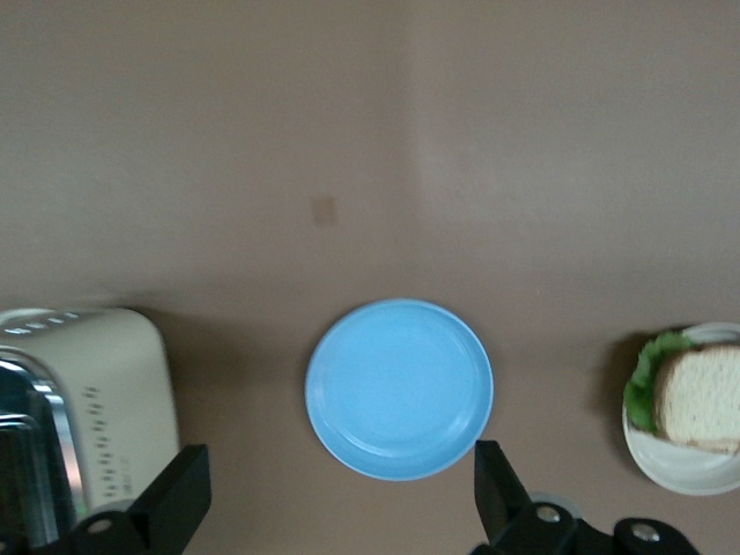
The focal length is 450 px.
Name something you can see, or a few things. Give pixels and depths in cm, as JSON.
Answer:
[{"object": "plate", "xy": [676, 465], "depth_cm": 51.8}]

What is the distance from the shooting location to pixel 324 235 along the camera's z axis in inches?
18.56

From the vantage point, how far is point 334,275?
0.477 meters

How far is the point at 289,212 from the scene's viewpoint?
0.466 meters

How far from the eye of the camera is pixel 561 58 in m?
0.463

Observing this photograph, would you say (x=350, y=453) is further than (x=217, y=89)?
Yes

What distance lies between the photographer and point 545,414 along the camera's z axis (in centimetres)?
51.2

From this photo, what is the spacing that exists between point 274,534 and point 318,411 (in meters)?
0.166

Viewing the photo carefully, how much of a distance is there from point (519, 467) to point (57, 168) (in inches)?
23.38

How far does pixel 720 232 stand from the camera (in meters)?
0.498

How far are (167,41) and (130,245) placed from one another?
0.207 m

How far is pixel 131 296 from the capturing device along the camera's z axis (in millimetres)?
467

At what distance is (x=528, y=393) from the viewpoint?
508 mm

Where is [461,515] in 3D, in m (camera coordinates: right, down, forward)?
(0.103, 0.272, 0.520)

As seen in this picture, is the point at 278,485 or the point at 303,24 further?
the point at 278,485

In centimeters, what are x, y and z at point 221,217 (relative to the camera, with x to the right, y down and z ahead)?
(-15.8, -6.7, 46.2)

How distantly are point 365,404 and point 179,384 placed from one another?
0.202 m
